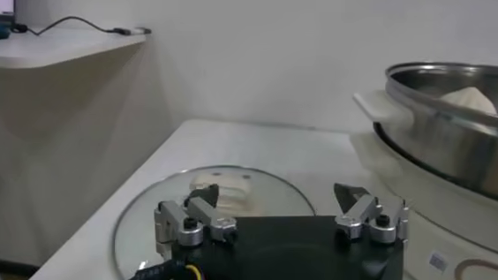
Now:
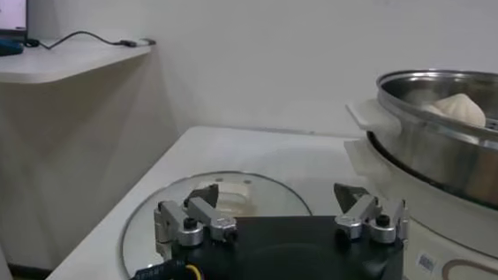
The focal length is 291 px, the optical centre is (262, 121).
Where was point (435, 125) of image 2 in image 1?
[450, 116]
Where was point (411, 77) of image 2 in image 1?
[421, 69]
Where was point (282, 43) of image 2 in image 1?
[282, 35]
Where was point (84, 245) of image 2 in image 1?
[73, 241]
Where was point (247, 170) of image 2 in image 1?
[246, 164]
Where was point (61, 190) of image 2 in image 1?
[51, 184]
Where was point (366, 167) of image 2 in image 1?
[374, 161]
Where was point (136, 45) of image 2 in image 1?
[130, 33]
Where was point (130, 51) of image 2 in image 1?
[124, 39]
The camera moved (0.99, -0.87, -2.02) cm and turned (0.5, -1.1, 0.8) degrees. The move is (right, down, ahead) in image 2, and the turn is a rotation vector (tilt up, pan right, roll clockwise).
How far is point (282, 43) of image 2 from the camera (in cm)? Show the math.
Same point in image 1: (282, 35)
Lens distortion: small
Corrected for the turn = (282, 35) rotated by (-0.5, 1.1, -0.8) degrees = (286, 37)
Shift in y = 37 − 43 = -6 px, too small to triangulate
Depth by eye ≈ 67.8 cm
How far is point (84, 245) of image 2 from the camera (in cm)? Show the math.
Same point in image 1: (73, 241)
Lens distortion: small
Corrected for the turn = (73, 241) rotated by (-0.5, 1.1, -0.8) degrees = (82, 245)
Shift in x = 82 − 84 = -2 px, too small to triangulate
Depth by eye ≈ 39.8 cm
